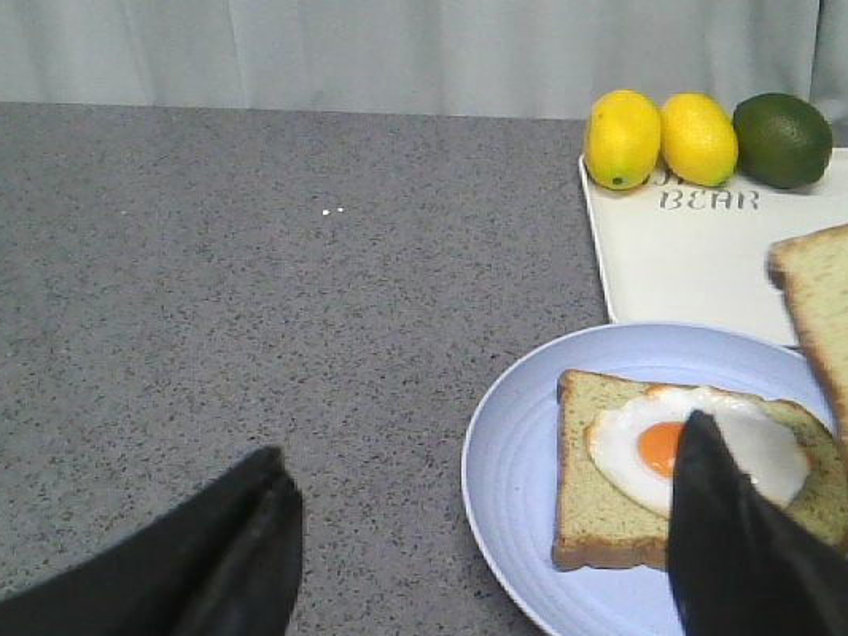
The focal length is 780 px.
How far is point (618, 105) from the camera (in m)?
0.612
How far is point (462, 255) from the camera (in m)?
0.563
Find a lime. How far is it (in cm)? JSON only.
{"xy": [785, 137], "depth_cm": 60.8}
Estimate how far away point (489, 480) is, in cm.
37.9
